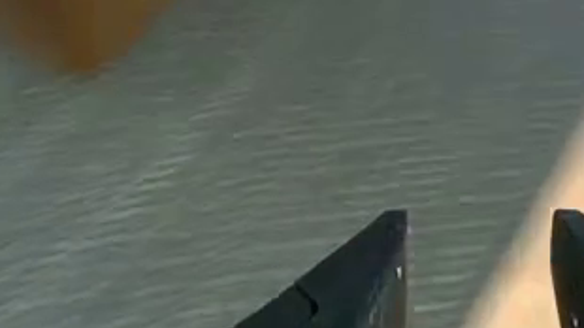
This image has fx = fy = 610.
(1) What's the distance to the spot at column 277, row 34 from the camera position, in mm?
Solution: 224 millimeters
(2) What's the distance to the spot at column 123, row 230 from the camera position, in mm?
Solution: 196 millimeters
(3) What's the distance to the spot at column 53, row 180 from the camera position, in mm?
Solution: 203 millimeters
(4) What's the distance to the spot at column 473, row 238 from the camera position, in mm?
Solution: 191 millimeters
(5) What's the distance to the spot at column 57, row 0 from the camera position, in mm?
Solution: 189 millimeters
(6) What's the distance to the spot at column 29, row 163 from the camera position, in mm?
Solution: 206 millimeters
